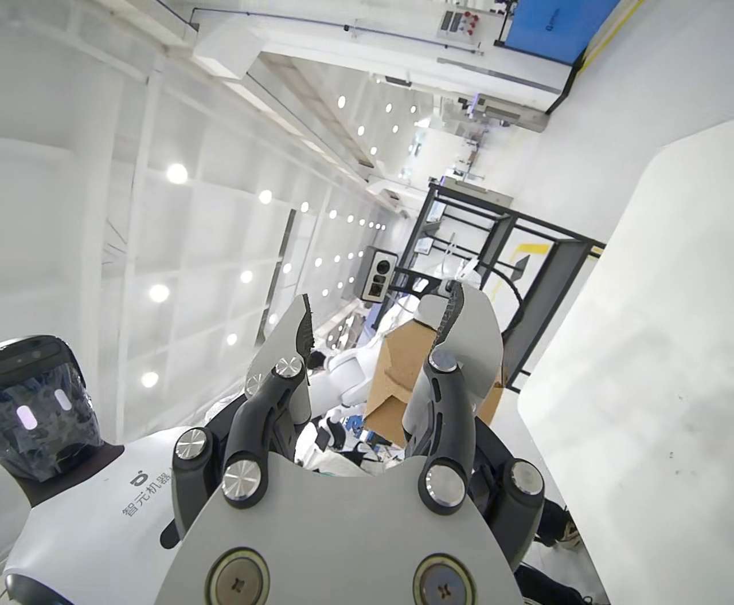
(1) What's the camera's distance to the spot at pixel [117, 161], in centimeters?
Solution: 252.0 cm
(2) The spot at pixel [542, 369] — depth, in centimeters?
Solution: 57.0 cm
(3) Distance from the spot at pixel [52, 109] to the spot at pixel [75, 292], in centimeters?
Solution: 153.9 cm
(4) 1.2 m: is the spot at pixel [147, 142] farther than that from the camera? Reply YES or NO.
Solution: YES
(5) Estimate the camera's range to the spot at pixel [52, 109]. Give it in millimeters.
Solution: 1954 mm
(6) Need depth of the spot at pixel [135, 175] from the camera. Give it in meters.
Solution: 2.677 m
